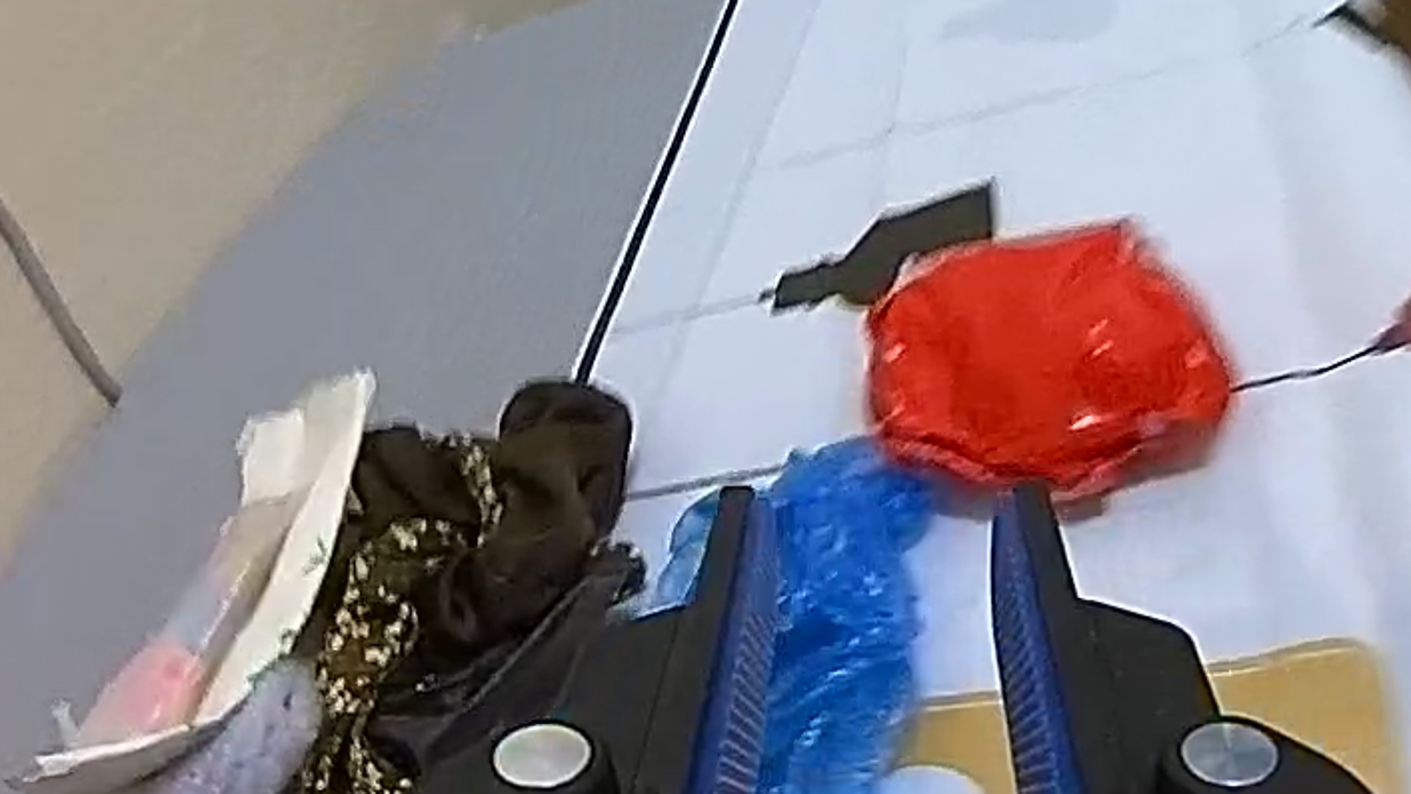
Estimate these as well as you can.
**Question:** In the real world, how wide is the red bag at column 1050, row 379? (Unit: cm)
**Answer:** 7 cm

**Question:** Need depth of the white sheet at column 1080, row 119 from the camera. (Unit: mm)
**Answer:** Roughly 354 mm from the viewpoint.

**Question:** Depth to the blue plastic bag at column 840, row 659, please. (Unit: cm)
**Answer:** Depth: 21 cm.

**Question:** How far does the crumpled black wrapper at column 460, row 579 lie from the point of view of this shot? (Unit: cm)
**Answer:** 25 cm or so.

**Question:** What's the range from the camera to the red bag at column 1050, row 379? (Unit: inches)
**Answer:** Looks like 9 in.

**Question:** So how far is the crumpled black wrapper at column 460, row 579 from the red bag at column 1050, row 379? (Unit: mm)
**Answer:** Just about 136 mm.

